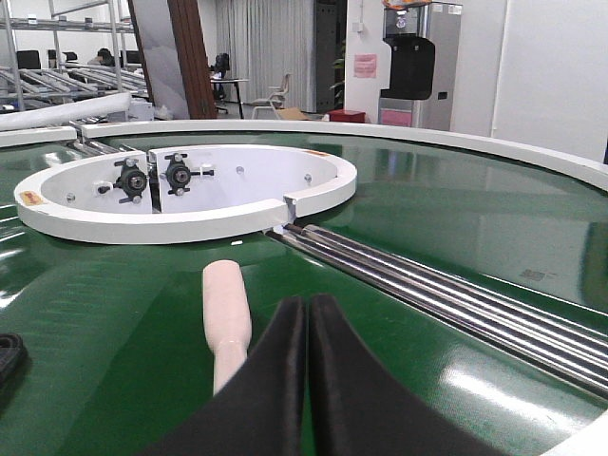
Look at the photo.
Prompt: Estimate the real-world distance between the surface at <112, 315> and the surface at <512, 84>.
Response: Around 375.8cm

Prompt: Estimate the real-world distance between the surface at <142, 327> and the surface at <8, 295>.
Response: Around 18.2cm

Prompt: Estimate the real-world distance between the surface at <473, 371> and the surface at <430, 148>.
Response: Around 106.9cm

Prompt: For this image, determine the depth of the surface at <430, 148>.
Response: Around 139.5cm

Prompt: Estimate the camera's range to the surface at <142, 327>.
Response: Around 46.8cm

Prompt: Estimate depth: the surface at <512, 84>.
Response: Around 361.0cm

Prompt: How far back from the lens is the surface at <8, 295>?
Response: Around 52.8cm

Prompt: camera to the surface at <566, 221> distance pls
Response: Around 77.0cm

